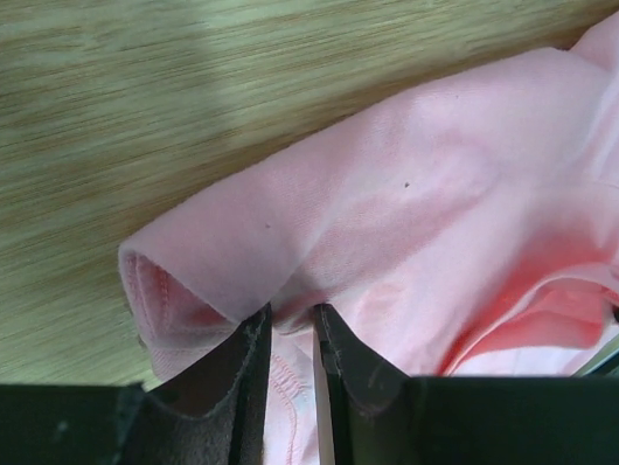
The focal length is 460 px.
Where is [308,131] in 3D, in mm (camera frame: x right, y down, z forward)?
(0, -27, 124)

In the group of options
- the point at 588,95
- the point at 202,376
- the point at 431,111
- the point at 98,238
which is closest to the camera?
the point at 202,376

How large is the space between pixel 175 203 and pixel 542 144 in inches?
5.25

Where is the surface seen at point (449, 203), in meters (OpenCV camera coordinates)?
(0.048, -0.010, 0.158)

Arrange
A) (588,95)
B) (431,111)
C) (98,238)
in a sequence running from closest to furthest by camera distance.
(98,238)
(431,111)
(588,95)

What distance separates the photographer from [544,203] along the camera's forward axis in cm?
19.4

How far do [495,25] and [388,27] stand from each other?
42 mm

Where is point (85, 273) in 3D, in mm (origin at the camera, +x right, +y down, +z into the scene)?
(-55, 10, 110)

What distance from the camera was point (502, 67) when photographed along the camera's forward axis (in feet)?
0.472

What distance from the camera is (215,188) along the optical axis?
0.379 ft

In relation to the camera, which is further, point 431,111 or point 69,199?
point 431,111

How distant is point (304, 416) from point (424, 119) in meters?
0.126

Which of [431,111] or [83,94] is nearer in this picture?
[83,94]

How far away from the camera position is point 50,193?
96 millimetres

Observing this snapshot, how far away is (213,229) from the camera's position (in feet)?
0.381

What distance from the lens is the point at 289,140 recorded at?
12.2cm

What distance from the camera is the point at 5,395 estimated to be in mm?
32

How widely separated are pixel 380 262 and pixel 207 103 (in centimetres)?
7.8

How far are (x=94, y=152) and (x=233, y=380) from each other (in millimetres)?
56

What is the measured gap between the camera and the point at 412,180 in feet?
0.468

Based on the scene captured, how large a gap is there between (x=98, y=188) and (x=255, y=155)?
0.127 ft

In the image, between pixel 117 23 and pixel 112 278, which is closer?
pixel 117 23

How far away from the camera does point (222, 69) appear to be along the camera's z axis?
0.102 m
